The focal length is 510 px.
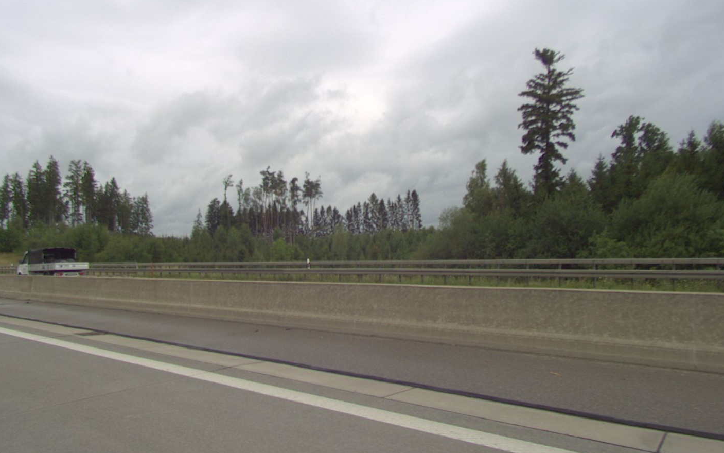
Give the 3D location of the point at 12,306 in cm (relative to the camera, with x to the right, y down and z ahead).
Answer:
(-1195, 265, 1637)

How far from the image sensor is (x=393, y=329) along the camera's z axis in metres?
8.75

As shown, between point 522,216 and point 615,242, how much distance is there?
41.6ft

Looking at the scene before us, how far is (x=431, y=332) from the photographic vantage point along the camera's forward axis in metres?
8.34

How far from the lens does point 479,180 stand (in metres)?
62.6

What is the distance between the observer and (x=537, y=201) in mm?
55172

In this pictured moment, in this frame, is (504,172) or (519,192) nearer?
(519,192)

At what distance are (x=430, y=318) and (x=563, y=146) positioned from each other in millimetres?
57514

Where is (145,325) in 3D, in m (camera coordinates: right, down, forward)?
(-5.88, 2.59, 13.31)

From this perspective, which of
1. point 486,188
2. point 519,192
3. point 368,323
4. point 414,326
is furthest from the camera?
point 486,188

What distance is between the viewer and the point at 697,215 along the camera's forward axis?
38.6 meters

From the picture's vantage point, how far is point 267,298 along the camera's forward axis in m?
10.6

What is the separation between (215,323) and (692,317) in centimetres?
868

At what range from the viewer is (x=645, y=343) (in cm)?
669

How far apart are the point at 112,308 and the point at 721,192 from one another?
47.5m

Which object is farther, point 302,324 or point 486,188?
point 486,188

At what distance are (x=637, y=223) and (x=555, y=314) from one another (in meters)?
38.6

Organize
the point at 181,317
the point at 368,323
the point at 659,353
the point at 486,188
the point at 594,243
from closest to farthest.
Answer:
1. the point at 659,353
2. the point at 368,323
3. the point at 181,317
4. the point at 594,243
5. the point at 486,188

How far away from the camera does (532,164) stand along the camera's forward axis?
199 feet

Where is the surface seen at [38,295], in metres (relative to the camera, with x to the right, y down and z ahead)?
(-11.66, 2.41, 17.40)

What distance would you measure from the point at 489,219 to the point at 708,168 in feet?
59.9

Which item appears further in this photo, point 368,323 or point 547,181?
point 547,181

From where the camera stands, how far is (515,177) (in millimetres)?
51881
